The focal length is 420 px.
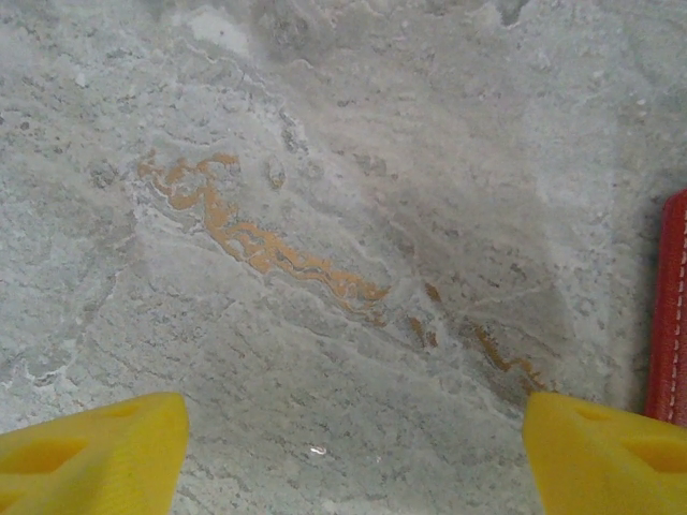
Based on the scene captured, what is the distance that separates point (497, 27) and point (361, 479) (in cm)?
11.0

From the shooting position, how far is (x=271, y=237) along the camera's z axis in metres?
0.104

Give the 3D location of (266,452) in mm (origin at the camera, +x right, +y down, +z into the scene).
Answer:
(-21, 50, 107)

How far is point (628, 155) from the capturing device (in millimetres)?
89

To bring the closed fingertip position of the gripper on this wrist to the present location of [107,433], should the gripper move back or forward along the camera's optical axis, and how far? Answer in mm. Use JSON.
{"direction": "back", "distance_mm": 23}

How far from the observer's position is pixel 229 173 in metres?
0.105

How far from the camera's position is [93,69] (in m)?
0.110

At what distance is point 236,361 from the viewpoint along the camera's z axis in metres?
0.107

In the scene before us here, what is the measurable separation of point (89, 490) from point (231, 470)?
0.174 ft

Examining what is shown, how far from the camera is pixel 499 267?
95mm

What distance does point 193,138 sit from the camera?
0.106 m

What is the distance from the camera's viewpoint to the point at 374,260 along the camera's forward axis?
0.100 metres

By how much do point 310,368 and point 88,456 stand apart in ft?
0.167

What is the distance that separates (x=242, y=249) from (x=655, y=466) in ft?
0.306

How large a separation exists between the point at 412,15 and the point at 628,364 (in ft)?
0.301

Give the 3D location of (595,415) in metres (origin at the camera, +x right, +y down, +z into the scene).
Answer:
(0.046, 0.029, 0.077)

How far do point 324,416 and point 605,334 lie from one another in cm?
6.8

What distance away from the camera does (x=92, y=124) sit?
11.1cm

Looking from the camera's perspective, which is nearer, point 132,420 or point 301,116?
point 132,420

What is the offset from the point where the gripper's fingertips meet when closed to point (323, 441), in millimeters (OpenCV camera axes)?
(-8, 11, 12)

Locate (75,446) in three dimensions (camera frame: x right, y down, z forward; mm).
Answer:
(-46, 32, 70)

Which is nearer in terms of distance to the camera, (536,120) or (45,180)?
(536,120)

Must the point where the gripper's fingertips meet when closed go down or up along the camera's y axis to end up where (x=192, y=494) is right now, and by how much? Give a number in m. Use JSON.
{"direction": "down", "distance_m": 0.028}

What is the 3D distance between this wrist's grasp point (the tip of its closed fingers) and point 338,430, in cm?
1.4

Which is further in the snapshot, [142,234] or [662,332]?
[142,234]
